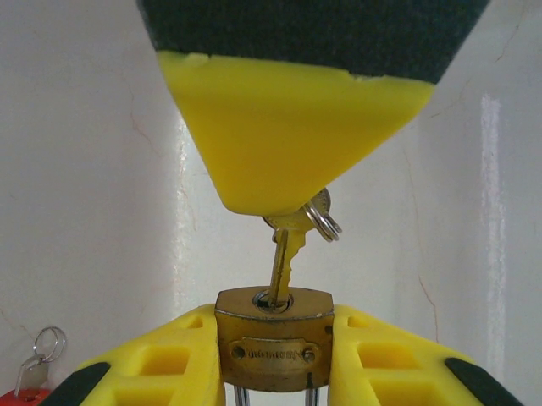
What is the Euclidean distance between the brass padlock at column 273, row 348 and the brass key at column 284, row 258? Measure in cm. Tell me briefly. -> approx 2.2 cm
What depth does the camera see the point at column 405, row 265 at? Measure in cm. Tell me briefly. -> 18.0 cm, roughly.
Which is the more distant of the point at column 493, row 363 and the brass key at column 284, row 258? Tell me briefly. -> The point at column 493, row 363, I'd say.
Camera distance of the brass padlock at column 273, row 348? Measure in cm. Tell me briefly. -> I'd estimate 8.0 cm.
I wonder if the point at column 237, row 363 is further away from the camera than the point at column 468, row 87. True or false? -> false
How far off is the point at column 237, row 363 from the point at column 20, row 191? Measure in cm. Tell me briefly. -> Estimated: 24.3 cm.
